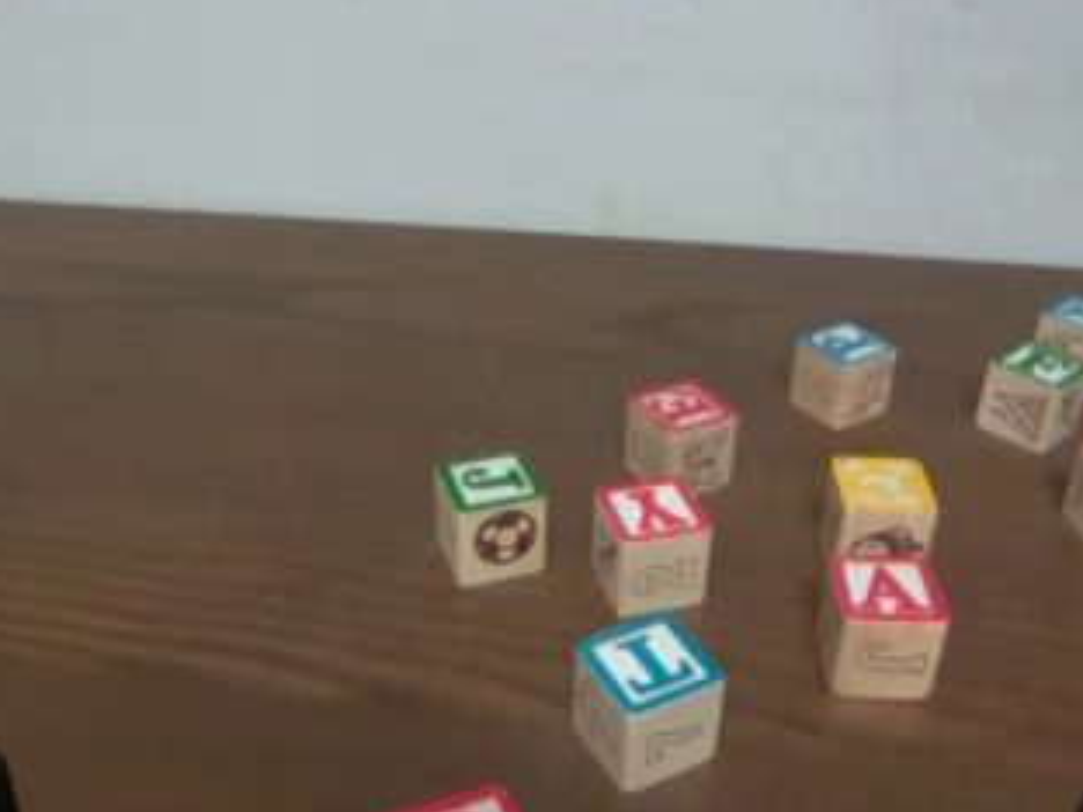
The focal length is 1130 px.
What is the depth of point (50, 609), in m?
0.358
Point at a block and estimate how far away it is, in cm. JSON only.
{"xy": [647, 671], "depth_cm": 29.7}
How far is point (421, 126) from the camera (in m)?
0.607
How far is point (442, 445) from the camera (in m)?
0.442
